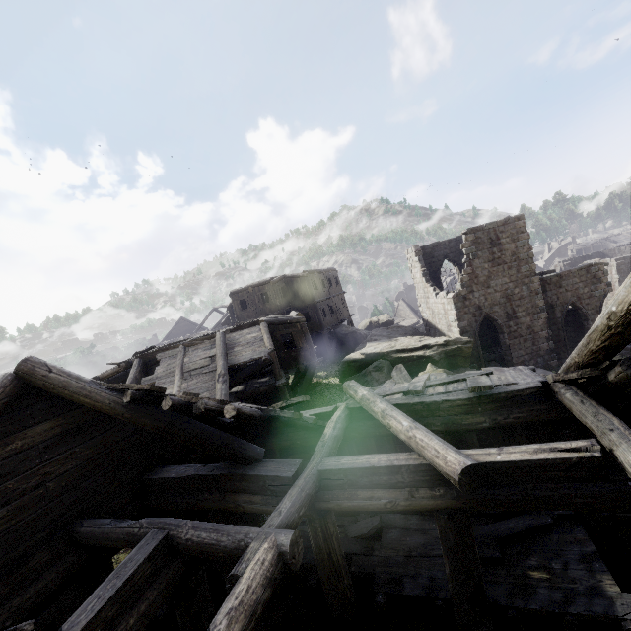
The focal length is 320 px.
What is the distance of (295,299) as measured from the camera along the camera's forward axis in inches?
1147

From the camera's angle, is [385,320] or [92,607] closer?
[92,607]

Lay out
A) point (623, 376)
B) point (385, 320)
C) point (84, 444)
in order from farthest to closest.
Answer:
1. point (385, 320)
2. point (84, 444)
3. point (623, 376)

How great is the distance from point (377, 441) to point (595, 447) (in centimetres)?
449

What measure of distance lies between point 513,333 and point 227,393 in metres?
18.7

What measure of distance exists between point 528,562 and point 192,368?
46.7 feet

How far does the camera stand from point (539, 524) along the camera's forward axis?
21.4ft

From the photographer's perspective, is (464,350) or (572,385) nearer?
(572,385)

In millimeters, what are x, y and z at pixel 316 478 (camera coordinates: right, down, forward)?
(26, 2855, 5520)

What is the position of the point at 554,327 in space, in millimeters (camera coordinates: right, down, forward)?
(16932, 873, 22344)

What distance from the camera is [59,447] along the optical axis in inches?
239

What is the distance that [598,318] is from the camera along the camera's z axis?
13.5ft

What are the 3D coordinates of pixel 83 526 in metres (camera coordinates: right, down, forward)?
(-4.20, 3.82, 5.70)

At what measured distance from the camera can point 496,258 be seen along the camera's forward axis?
20.7 metres

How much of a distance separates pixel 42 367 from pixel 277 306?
21712mm

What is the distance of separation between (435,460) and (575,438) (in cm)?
382

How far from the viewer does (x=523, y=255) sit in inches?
817

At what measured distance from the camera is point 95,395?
19.0ft

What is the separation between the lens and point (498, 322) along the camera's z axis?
68.6 ft

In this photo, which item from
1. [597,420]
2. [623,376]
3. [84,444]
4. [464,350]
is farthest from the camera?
[464,350]

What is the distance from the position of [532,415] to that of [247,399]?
47.8 ft

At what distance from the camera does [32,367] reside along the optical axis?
5.59 m

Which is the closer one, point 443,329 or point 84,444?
point 84,444
